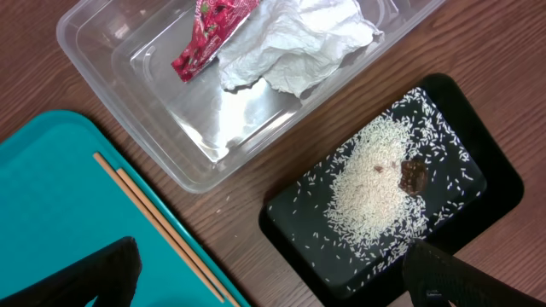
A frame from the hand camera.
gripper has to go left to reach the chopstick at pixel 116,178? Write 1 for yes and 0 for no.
1
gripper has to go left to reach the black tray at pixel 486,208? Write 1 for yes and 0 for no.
0
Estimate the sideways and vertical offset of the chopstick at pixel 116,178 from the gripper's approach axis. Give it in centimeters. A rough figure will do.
The sideways and vertical offset from the gripper's axis to the chopstick at pixel 116,178 is 18 centimeters to the left and 9 centimeters down.
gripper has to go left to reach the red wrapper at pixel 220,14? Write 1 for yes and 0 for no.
1
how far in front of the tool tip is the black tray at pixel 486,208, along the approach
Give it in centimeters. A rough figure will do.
22 centimeters more.
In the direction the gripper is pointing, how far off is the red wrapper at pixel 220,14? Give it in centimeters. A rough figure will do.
Estimated 25 centimeters.
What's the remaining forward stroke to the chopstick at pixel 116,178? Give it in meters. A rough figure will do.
Roughly 0.21 meters.
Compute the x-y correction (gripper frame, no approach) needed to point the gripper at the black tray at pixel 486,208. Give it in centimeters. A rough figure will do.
The gripper should go 27 centimeters to the right and 14 centimeters down.
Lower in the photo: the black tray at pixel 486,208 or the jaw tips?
In the photo, the jaw tips appear lower than the black tray at pixel 486,208.
